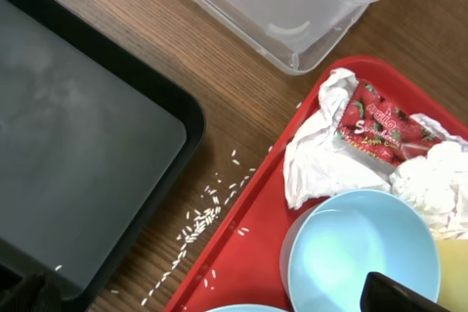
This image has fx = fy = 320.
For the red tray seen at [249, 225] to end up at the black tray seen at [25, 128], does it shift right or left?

left

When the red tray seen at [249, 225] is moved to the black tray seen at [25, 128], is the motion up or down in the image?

up

